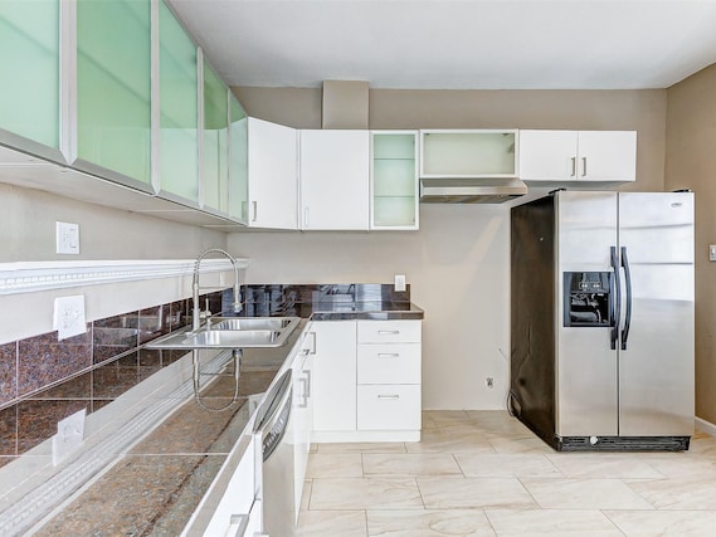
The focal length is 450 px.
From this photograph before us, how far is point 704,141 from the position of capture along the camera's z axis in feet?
10.4

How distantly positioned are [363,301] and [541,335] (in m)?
1.31

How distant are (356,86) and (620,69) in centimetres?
189

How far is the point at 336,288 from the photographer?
349cm

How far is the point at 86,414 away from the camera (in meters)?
1.13

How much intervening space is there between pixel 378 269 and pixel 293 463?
1.93 m

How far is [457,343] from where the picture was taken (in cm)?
359

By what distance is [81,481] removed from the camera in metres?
0.77

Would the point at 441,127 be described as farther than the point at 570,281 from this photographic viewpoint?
Yes

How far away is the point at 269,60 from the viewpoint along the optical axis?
9.96 ft

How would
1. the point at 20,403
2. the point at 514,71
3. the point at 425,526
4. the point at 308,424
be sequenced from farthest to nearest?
the point at 514,71
the point at 308,424
the point at 425,526
the point at 20,403

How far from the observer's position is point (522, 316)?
334 centimetres

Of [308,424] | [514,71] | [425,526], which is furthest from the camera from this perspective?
[514,71]

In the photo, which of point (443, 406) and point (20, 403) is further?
point (443, 406)

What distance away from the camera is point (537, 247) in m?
3.10

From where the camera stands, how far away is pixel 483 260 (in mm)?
3579

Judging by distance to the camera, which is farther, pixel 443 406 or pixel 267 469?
pixel 443 406

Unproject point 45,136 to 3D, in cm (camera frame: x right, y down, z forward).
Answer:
(-64, -27, 93)

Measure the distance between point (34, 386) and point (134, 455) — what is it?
671 millimetres

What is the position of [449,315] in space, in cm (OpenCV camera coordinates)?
(74, 37, 358)

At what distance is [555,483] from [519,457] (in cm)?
33

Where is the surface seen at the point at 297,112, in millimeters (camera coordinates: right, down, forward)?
(-469, -1215, 3494)

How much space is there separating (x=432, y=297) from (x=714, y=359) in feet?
6.48
